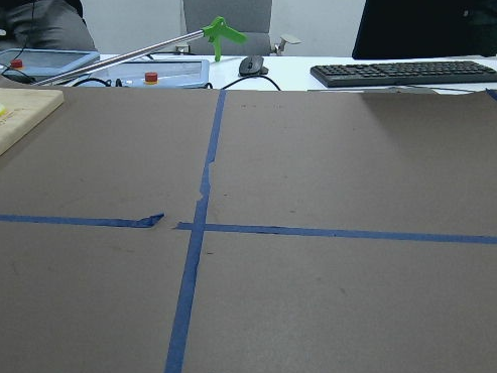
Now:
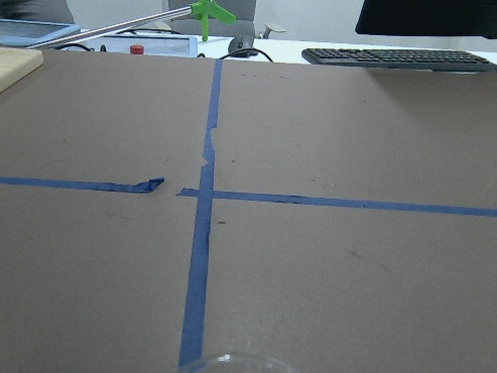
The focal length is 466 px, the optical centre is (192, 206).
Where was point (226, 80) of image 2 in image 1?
[227, 111]
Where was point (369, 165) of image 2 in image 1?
[346, 195]
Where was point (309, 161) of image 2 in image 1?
[293, 193]
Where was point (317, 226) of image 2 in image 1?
[290, 254]
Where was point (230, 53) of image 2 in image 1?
[239, 76]
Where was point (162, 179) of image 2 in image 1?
[162, 214]
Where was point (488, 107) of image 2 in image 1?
[471, 130]
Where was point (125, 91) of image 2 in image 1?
[135, 127]
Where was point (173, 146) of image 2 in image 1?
[174, 182]
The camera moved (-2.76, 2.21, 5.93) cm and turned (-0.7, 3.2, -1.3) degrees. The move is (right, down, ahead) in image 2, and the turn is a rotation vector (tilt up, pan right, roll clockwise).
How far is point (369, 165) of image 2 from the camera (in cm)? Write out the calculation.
Match in image 1: (346, 195)
Lens distortion: small
Corrected for the turn = (346, 195) rotated by (0.7, -3.2, 1.3) degrees = (318, 193)
Parallax in x = 318 - 369 = -51 px
Pixels from centre = 318 - 192 = 126 px
Depth = (focal length × move right - pixels from centre × move ahead) / parallax = (466 × (-2.76) - 126 × 5.93) / (-51) = (-1286.16 - 747.18) / (-51) = -2033.34 / (-51) = 39.9 cm
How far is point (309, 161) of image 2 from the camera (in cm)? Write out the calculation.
Match in image 1: (293, 193)
Lens distortion: small
Corrected for the turn = (293, 193) rotated by (0.7, -3.2, 1.3) degrees = (266, 189)
Parallax in x = 266 - 309 = -43 px
Pixels from centre = 266 - 192 = 74 px
Depth = (focal length × move right - pixels from centre × move ahead) / parallax = (466 × (-2.76) - 74 × 5.93) / (-43) = (-1286.16 - 438.82) / (-43) = -1724.98 / (-43) = 40.1 cm
